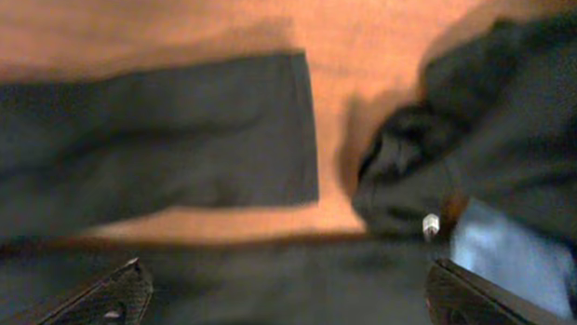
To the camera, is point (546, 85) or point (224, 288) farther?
point (224, 288)

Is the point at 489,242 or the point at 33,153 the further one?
the point at 33,153

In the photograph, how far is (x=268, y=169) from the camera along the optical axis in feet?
0.948

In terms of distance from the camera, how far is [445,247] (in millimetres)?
265

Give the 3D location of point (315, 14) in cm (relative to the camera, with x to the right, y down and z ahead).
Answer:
(2.6, -14.2, 29.1)

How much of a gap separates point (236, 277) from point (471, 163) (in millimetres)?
225

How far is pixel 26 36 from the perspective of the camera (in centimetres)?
30.0

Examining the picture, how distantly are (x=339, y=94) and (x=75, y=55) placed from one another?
0.868 feet

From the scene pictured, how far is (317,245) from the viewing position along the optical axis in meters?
0.285

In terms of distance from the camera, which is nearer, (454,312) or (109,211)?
(454,312)

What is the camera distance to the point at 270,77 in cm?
29.1

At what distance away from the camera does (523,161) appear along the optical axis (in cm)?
22.4

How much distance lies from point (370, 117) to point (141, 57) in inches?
9.10

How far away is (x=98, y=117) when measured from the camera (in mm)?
295

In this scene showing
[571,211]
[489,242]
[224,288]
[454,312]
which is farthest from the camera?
[224,288]

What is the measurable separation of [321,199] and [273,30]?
169 mm

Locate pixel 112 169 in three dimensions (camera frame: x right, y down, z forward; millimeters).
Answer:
(-173, 7, 294)

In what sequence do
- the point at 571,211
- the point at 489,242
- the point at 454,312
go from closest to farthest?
the point at 454,312
the point at 571,211
the point at 489,242

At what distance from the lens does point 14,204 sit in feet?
0.970

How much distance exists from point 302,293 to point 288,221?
7.0 cm

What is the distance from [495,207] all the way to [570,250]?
60 millimetres

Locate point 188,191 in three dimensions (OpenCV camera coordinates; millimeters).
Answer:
(-97, 28, 291)

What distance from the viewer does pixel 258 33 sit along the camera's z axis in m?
0.292
